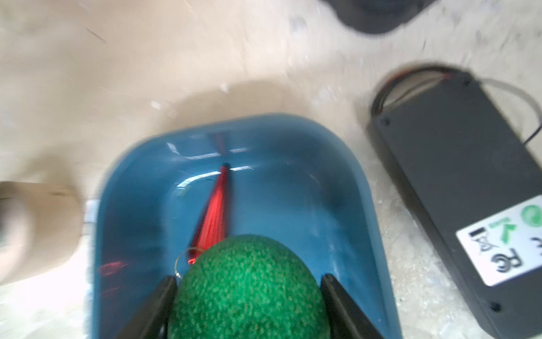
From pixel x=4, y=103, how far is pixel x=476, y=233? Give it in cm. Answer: about 45.6 centimetres
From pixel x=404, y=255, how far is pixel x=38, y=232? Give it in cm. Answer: about 27.7 centimetres
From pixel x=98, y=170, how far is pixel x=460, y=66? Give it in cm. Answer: about 32.5 centimetres
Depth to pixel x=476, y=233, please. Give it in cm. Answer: about 15.4 centimetres
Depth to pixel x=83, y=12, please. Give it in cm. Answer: about 24.4 centimetres
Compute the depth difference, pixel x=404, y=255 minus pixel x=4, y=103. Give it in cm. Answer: about -5.9 centimetres
